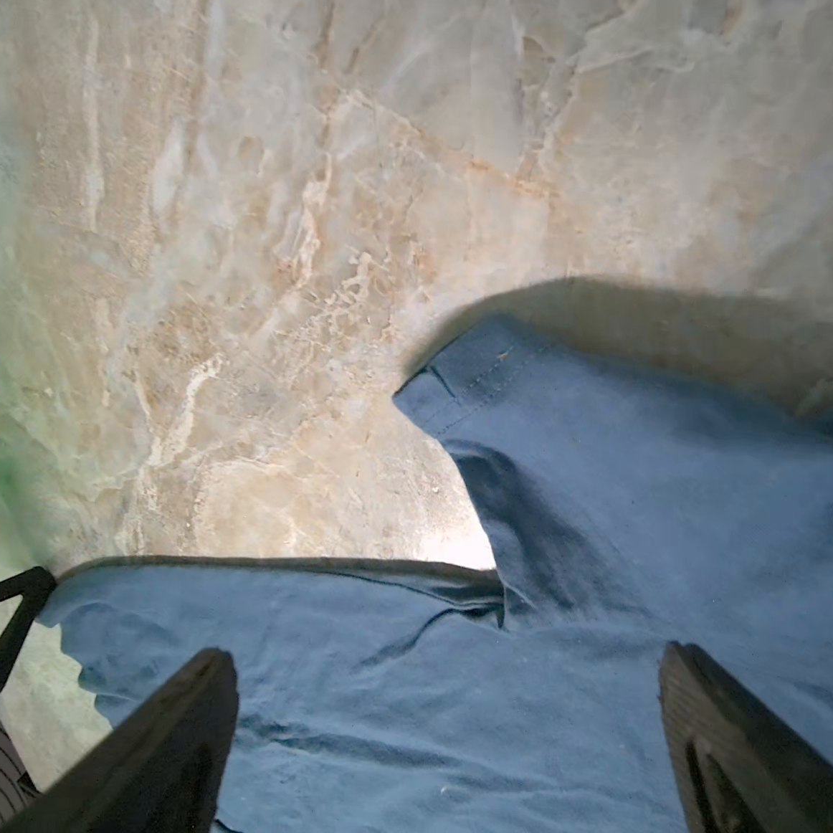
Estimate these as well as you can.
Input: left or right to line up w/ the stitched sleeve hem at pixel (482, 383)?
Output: Right, that's it.
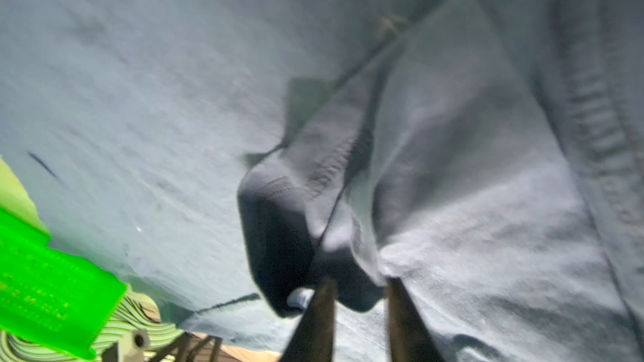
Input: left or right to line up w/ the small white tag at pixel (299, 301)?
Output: Left, that's it.
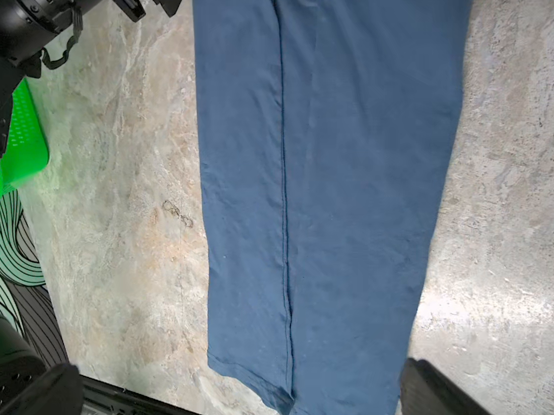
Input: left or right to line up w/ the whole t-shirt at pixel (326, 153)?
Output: Right, that's it.
